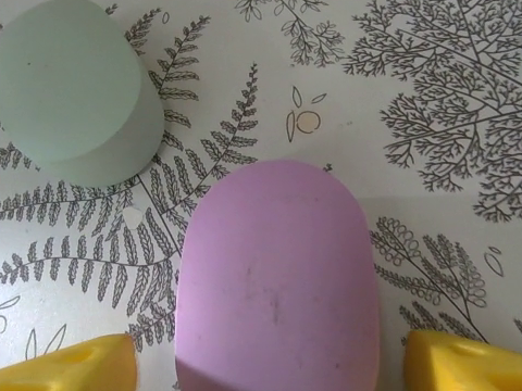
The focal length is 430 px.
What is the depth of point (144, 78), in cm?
11.4
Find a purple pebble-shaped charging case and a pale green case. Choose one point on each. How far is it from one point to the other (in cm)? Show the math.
Purple pebble-shaped charging case: pixel (278, 301), depth ≈ 8.0 cm
Pale green case: pixel (72, 89), depth ≈ 11.1 cm
Difference in the image plane ≈ 7.1 cm
Depth difference = 11.1 - 8.0 = 3.1 cm
Total distance = √(difference in the image plane² + depth difference²) = √(7.1² + 3.1²) = 7.7 cm
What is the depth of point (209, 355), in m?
0.079
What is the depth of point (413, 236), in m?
0.108
